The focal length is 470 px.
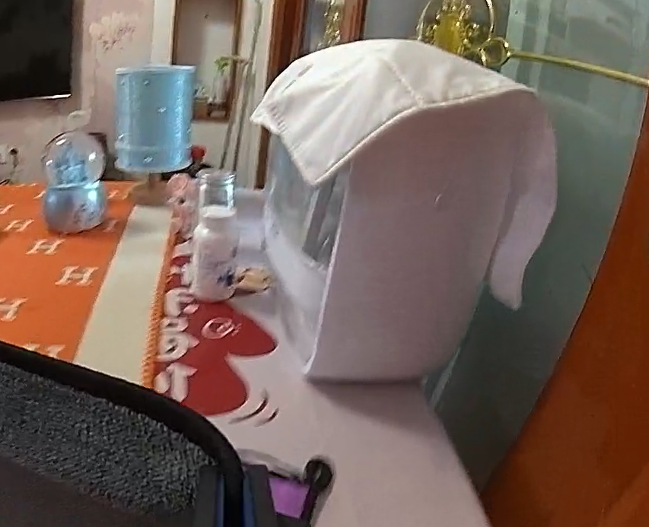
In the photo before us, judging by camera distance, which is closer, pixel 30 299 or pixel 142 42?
pixel 30 299

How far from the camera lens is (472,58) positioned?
454 millimetres

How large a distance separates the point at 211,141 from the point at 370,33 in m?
1.478

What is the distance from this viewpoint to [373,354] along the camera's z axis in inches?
15.81

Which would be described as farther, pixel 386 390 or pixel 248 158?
pixel 248 158

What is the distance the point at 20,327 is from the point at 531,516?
0.504 metres

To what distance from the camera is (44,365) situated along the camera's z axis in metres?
0.129

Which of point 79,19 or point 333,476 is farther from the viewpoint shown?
point 79,19

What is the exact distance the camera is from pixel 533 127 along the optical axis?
30.7 cm

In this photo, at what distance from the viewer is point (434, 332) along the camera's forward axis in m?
0.405

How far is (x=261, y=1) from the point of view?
1818 mm

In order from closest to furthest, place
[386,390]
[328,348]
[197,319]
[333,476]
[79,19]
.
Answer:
[333,476]
[328,348]
[386,390]
[197,319]
[79,19]

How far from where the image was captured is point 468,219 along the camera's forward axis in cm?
35.8

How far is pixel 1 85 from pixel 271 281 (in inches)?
78.14

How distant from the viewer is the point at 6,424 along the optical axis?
12.9 cm

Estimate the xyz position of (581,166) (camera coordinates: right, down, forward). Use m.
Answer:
(0.212, -0.088, 0.335)

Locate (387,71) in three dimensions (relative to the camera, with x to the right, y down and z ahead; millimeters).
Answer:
(48, -133, 302)

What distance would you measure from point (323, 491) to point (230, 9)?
6.914 feet

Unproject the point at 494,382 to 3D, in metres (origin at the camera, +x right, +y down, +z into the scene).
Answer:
(0.168, 0.107, 0.421)

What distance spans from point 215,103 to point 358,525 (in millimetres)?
2027

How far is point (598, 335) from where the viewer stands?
275 millimetres

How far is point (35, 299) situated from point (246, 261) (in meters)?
0.284

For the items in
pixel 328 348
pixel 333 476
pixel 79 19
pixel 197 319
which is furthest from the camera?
pixel 79 19
